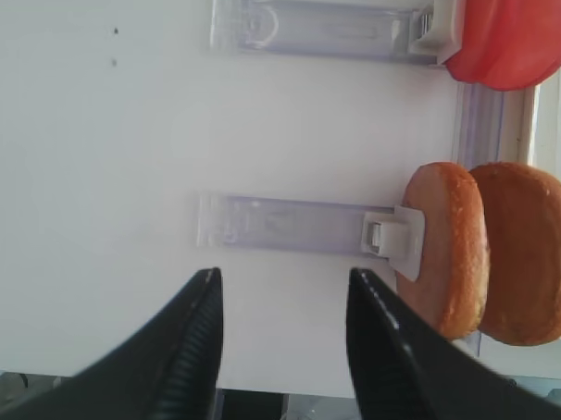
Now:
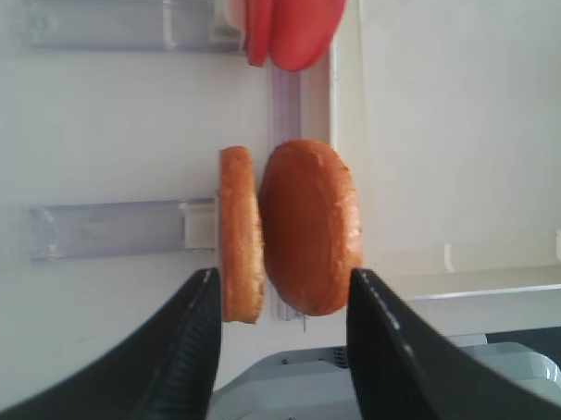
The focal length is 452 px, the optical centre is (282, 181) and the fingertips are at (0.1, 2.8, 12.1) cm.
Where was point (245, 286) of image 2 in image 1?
[468, 307]
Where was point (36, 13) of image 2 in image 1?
[251, 15]
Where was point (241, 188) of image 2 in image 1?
[471, 207]
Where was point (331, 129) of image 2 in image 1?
[527, 152]
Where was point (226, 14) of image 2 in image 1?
[451, 29]
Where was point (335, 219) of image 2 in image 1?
out of view
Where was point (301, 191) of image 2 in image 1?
[515, 217]
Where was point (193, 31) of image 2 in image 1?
[393, 42]
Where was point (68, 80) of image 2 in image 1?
[272, 81]
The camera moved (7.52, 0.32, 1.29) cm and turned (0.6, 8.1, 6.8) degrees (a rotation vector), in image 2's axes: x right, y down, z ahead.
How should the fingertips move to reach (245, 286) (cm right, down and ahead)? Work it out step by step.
Same point in image 1: (468, 307)
Lens distortion: small
Corrected for the turn = (468, 307) rotated by (-0.6, -8.1, -6.8) degrees = (410, 288)
Disparity in x = 410 − 245 = 165 px
Pixels from centre = 410 − 282 = 128 px
Depth = (focal length × move right − pixels from centre × move ahead) / disparity = (452 × 7.52 − 128 × 1.29) / 165 = (3399.04 − 165.12) / 165 = 3233.92 / 165 = 19.6 cm
Right of the camera = (x − centre x) × depth / focal length = (245 − 282) × 19.6 / 452 = -1.6 cm
Down from the camera = (y − centre y) × depth / focal length = (286 − 181) × 19.6 / 452 = 4.6 cm
Offset = (right, down, depth) − fingertips = (-1.6, 4.6, 19.6) − (0.1, 2.8, 12.1) = (-1.7, 1.8, 7.5) cm
Between the fingers? no
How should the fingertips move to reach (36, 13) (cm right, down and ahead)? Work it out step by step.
Same point in image 1: (251, 15)
Lens distortion: small
Corrected for the turn = (251, 15) rotated by (-0.6, -8.1, -6.8) degrees = (166, 25)
Disparity in x = 166 − 36 = 130 px
Pixels from centre = 166 − 282 = -116 px
Depth = (focal length × move right − pixels from centre × move ahead) / disparity = (452 × 7.52 − (-116) × 1.29) / 130 = (3399.04 − (-149.64)) / 130 = 3548.68 / 130 = 27.3 cm
Right of the camera ≈ -14.7 cm
Down from the camera ≈ -10.1 cm
Offset = (right, down, depth) − fingertips = (-14.7, -10.1, 27.3) − (0.1, 2.8, 12.1) = (-14.8, -12.9, 15.2) cm
Between the fingers? no
